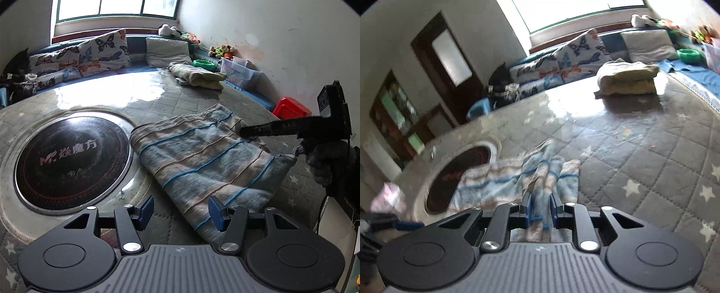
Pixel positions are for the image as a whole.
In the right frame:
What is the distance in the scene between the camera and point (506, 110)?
57.7cm

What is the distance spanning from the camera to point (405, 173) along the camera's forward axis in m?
0.658

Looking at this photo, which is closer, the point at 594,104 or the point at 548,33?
the point at 594,104

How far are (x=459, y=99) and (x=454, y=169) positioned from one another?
266.8 centimetres

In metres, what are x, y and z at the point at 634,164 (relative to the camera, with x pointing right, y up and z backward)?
(0.127, -0.010, -0.196)

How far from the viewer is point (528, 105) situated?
52.0 centimetres

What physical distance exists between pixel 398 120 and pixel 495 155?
5.257 metres

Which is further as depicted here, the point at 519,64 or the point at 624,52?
the point at 519,64

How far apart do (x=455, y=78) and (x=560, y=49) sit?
76.81 inches

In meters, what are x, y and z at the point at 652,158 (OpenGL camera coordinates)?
(0.153, -0.002, -0.188)

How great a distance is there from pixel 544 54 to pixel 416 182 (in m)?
1.832

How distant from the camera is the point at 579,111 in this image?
355mm

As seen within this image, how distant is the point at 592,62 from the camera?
1502 mm

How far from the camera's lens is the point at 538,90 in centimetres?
165.0

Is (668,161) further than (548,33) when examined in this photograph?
No

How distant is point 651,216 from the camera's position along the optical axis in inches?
5.41

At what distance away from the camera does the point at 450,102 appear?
253.2cm

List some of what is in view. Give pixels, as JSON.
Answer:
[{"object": "cloth", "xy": [540, 178]}]
